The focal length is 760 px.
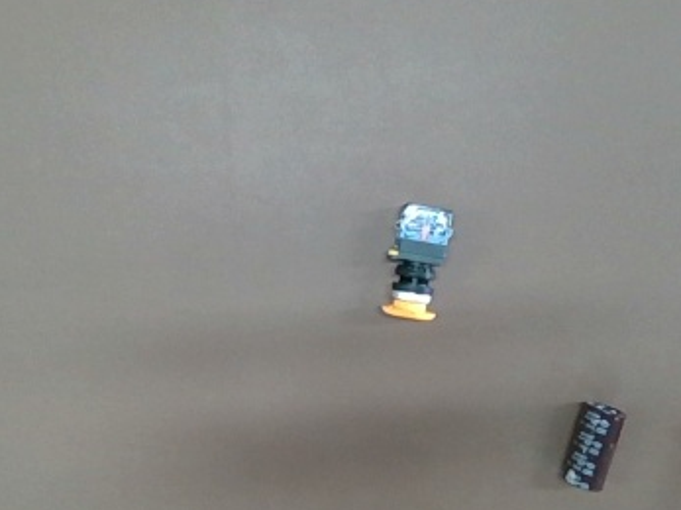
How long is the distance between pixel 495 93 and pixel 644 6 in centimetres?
11.8

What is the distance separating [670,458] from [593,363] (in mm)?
97

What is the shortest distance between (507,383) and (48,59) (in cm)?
41.1

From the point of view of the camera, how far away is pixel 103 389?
0.568 m

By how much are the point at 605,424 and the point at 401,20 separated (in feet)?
1.058

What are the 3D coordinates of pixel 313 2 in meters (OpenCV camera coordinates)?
(-0.020, -0.176, 0.548)

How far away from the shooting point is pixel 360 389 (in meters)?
0.571

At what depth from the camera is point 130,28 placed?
1.797 feet

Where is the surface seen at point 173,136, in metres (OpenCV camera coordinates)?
(-0.121, -0.085, 0.554)

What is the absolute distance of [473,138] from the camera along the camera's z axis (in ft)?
1.830

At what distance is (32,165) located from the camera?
1.817 feet

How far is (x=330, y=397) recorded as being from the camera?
0.571 meters

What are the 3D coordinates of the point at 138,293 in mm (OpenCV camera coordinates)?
(-151, 29, 562)

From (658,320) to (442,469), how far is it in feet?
0.642

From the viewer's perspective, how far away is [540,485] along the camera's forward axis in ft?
1.898

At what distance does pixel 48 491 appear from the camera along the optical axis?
0.573 meters

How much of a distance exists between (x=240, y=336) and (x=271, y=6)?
23.7 centimetres

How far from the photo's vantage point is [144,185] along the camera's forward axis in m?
0.557
